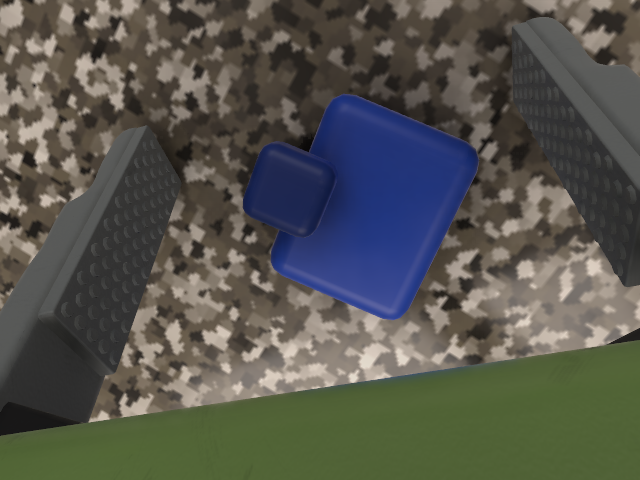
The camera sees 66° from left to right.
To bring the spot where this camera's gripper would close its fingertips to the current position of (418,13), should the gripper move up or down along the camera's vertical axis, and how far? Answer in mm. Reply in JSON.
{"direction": "up", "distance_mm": 26}

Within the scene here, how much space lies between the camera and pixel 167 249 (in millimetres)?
165

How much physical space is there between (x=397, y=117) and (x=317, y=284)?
5.0 cm

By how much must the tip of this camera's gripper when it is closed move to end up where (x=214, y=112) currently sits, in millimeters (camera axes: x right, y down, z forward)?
(-34, -2, 10)

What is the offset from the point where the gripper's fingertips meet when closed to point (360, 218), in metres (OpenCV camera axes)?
(0.009, 0.031, -0.011)

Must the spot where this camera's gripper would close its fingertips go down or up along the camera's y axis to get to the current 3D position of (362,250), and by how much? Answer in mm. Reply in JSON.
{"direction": "down", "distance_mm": 39}

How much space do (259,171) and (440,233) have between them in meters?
0.050

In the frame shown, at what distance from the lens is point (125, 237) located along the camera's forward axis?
12.1cm

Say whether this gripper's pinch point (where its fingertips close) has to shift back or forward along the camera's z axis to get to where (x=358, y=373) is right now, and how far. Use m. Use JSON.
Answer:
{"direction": "forward", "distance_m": 0.026}

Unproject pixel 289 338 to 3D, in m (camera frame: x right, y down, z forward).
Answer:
(-0.010, 0.033, 0.167)

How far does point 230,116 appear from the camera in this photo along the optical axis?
0.495 ft

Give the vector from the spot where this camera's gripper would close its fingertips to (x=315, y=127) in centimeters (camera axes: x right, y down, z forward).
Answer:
(-0.3, 0.3, 0.7)

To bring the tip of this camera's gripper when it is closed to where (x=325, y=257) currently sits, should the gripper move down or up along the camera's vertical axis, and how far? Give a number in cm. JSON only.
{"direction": "down", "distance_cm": 4.1}

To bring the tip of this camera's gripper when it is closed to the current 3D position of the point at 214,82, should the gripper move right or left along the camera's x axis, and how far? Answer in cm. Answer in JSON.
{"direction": "left", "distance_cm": 3.4}

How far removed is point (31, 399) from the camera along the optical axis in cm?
8.8

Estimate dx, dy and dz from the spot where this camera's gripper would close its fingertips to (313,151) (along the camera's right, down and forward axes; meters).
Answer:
(-0.004, 0.013, -0.011)

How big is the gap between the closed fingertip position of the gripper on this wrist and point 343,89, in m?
0.009

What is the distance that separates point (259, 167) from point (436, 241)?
0.050 meters

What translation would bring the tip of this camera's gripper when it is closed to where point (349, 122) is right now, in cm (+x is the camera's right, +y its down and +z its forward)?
(0.5, 0.7, -1.7)

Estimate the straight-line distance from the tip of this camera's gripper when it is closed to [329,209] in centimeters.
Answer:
3.0
